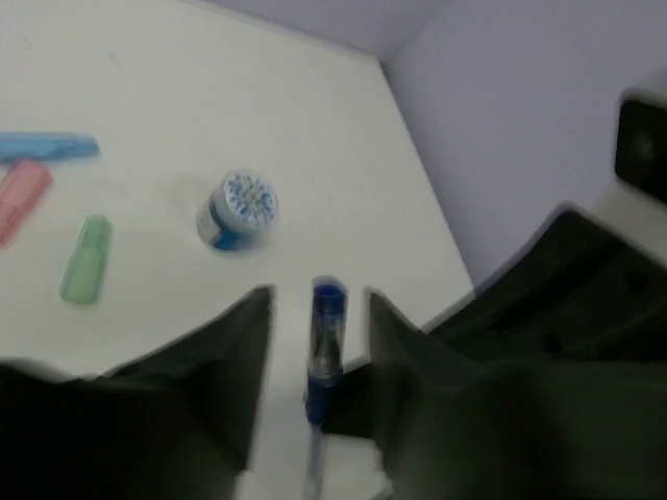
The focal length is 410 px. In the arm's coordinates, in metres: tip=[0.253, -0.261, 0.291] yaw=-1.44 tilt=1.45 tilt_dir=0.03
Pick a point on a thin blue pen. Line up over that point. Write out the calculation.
Thin blue pen: pixel (325, 333)
Spot straight below the gripper: (120, 406)
Offset right in the picture: about -0.015 m, after correcting for the viewing angle (in raw pixels, the point is right of the landing spot)
Offset up in the picture: about -0.024 m, after correcting for the viewing angle (in raw pixels, the point is above the landing spot)
Picture right, in the arm's axes = (cos(yaw), sin(yaw)) = (cos(-1.44), sin(-1.44)) = (0.130, -0.991)
Picture up, in the arm's axes = (-sin(yaw), cos(yaw)) = (0.991, 0.130)
Move = offset right * picture right + offset up * picture up = -0.015 * (0.130, -0.991) + (-0.024) * (0.991, 0.130) = (-0.026, 0.012) m
New position = tip + move = (0.253, -0.261) + (-0.026, 0.012) = (0.227, -0.249) m
Distance to move = sqrt((-0.026)^2 + 0.012^2) = 0.029 m
Lined up to begin with (within 0.02 m)? 0.029 >= 0.02, so no
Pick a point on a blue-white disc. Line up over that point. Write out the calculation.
Blue-white disc: pixel (238, 208)
Spot straight below the gripper: (120, 406)
Offset right in the picture: about 0.045 m
Offset up in the picture: about 0.181 m
Picture right, in the arm's axes = (cos(yaw), sin(yaw)) = (cos(-1.44), sin(-1.44)) = (0.130, -0.991)
Picture up, in the arm's axes = (-sin(yaw), cos(yaw)) = (0.991, 0.130)
Move = offset right * picture right + offset up * picture up = 0.045 * (0.130, -0.991) + 0.181 * (0.991, 0.130) = (0.185, -0.021) m
New position = tip + move = (0.253, -0.261) + (0.185, -0.021) = (0.438, -0.282) m
Distance to move = sqrt(0.185^2 + (-0.021)^2) = 0.186 m
Lined up to begin with (within 0.02 m)? 0.186 >= 0.02, so no
